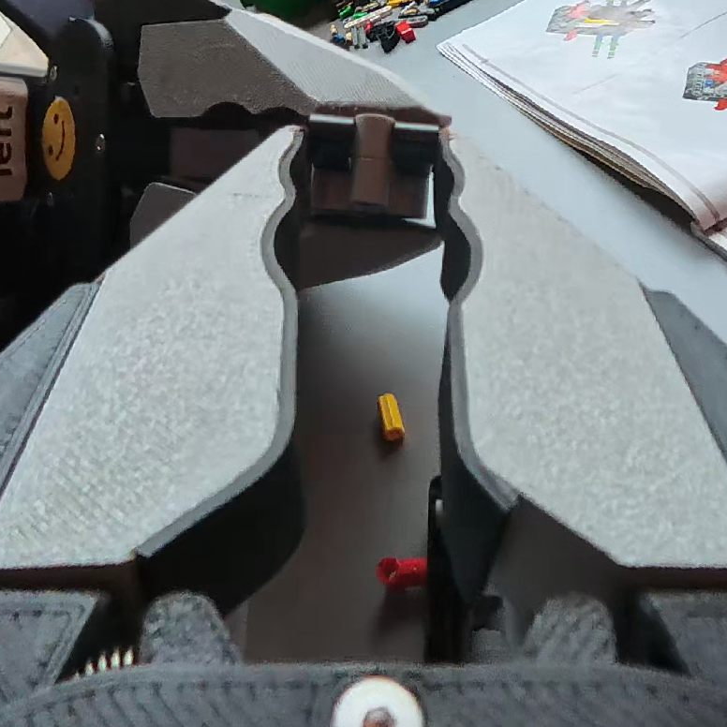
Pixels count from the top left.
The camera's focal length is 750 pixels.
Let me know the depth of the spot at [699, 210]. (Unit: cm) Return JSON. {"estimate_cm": 26.7}
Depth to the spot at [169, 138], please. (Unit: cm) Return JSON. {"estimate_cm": 21.5}
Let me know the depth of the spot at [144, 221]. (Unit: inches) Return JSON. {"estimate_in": 7.9}
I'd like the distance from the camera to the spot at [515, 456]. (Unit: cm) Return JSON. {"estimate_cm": 7.7}
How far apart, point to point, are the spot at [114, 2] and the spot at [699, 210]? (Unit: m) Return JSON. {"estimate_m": 0.210}
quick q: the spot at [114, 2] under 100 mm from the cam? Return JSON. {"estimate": false}
